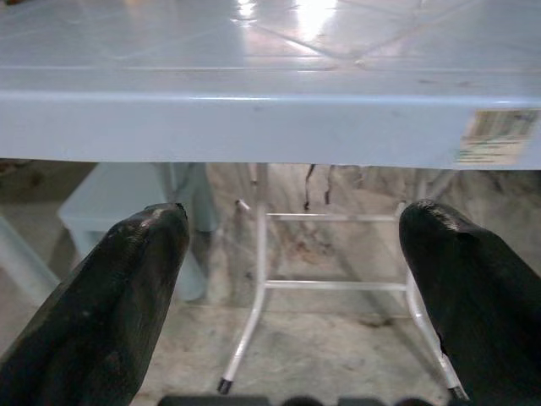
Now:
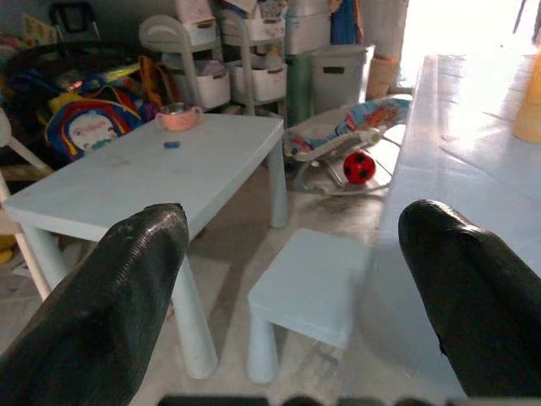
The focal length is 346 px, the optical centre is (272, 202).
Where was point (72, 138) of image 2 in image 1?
out of view
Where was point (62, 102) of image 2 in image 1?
out of view
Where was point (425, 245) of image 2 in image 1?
on the gripper
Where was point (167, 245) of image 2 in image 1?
on the gripper
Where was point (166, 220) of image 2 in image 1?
on the gripper
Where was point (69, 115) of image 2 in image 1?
out of view
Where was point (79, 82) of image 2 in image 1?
out of view
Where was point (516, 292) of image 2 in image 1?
on the gripper
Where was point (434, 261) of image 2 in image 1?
on the gripper
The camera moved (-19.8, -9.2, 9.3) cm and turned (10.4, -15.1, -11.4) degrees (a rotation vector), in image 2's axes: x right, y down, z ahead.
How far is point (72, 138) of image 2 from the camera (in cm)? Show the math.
Same point in image 1: out of view, so can't triangulate
Depth by eye ≈ 122.1 cm
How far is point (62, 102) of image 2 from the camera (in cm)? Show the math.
Same point in image 1: out of view, so can't triangulate
Depth by eye ≈ 122.6 cm
